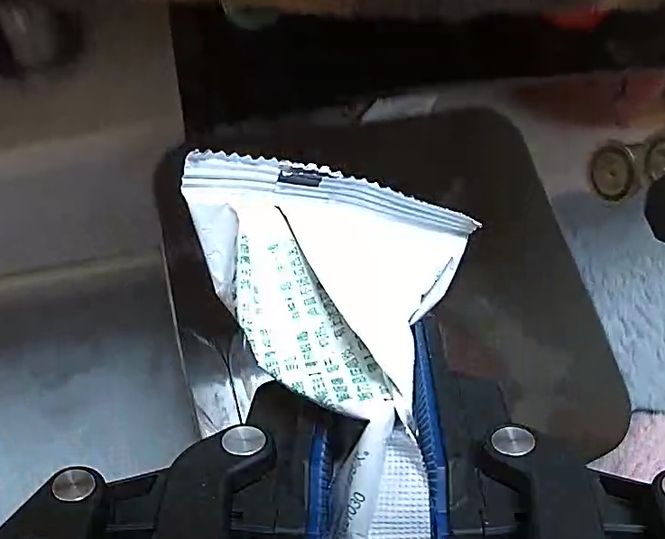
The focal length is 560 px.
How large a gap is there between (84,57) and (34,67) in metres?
0.03

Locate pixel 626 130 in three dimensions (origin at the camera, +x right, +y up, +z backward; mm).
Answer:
(309, 141, -513)

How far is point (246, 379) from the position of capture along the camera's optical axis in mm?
218

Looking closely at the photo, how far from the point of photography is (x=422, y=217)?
0.13m

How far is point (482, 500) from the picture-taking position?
0.07m

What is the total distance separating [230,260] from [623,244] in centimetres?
55.4

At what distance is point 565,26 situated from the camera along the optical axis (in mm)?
352

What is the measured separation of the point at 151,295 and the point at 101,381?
0.282 feet

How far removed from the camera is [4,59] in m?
0.26

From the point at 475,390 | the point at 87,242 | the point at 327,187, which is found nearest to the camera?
the point at 475,390

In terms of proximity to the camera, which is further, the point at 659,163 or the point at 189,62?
the point at 189,62

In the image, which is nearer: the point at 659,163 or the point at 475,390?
the point at 475,390

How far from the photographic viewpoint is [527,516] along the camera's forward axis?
0.222 feet

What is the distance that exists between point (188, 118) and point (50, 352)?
0.27 metres

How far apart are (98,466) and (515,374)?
0.34m

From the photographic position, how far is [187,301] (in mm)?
226

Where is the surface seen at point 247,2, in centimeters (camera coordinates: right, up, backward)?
(-3.1, 9.2, -17.6)

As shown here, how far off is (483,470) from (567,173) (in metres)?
0.52

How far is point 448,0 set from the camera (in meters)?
0.20

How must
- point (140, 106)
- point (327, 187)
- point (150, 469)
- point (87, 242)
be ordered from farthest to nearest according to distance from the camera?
point (150, 469)
point (87, 242)
point (140, 106)
point (327, 187)

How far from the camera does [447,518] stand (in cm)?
6.9

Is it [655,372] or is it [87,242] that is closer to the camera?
[87,242]

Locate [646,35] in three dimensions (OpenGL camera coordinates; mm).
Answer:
(254, 185, -370)
